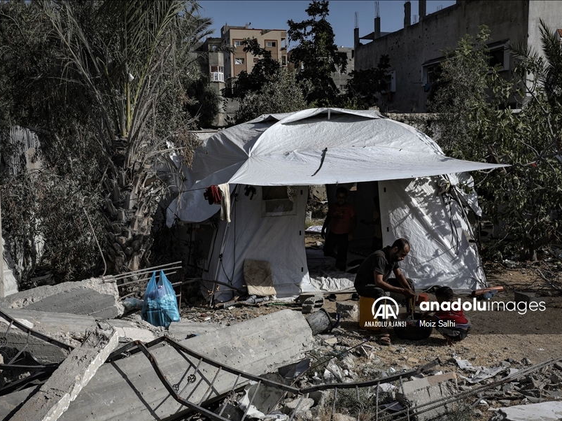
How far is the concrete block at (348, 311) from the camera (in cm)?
798.0
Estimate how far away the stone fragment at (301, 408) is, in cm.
519.1
